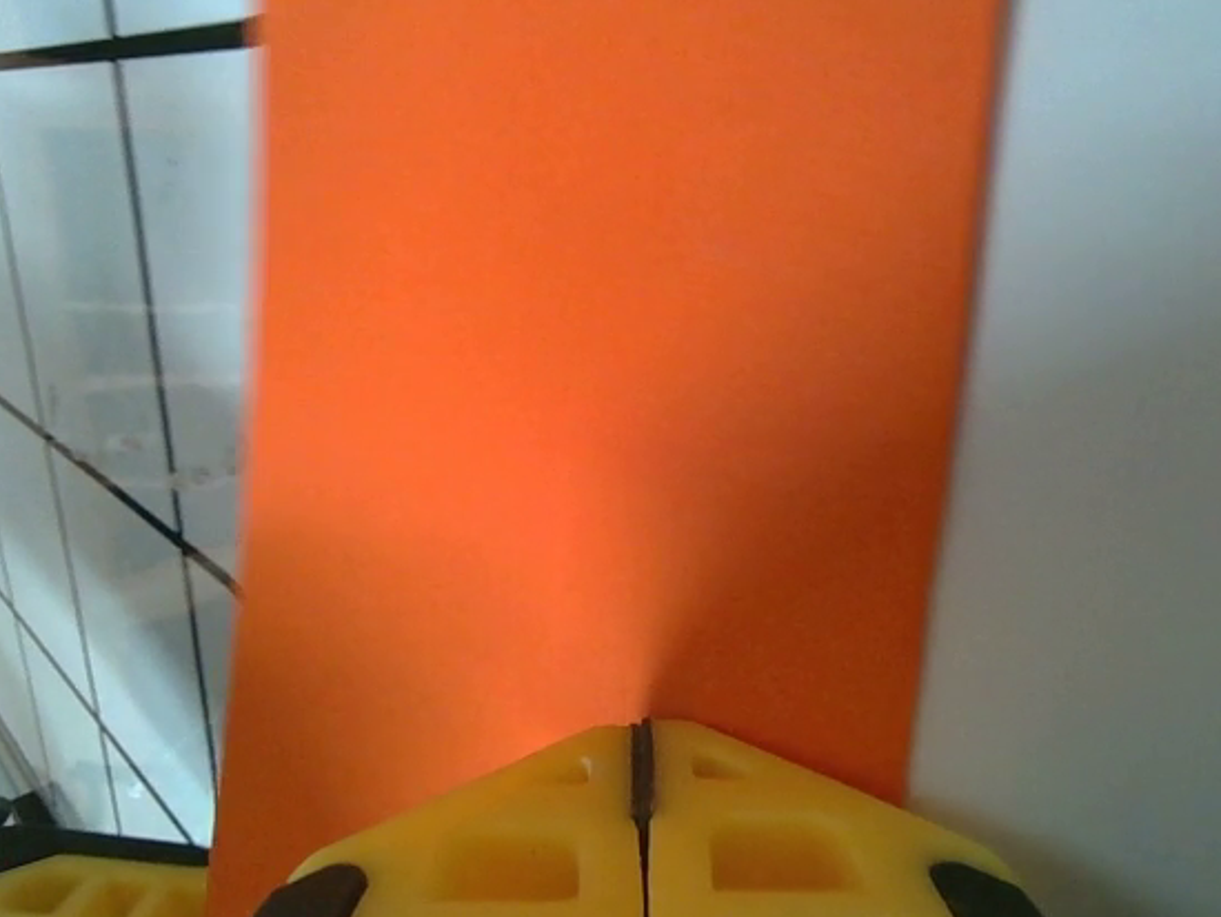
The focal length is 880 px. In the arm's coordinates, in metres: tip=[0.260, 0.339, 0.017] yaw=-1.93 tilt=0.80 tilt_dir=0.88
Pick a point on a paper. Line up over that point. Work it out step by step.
Paper: pixel (602, 349)
Where the gripper would land: (671, 756)
Error right in the picture ≈ -0.005 m
Error up in the picture ≈ 0.045 m
Picture right, in the arm's axes = (cos(yaw), sin(yaw)) = (cos(-1.93), sin(-1.93)) = (-0.352, -0.936)
Picture up, in the arm's axes = (-sin(yaw), cos(yaw)) = (0.936, -0.352)
Move = error right × picture right + error up × picture up = -0.005 × (-0.352, -0.936) + 0.045 × (0.936, -0.352) = (0.044, -0.011) m
Target = tip + move = (0.260, 0.339) + (0.044, -0.011) = (0.304, 0.328) m
Length of the move = √(0.044² + (-0.011)²) = 0.045 m
Lined up to begin with (within 0.02 m)? 0.045 ≥ 0.02, so no
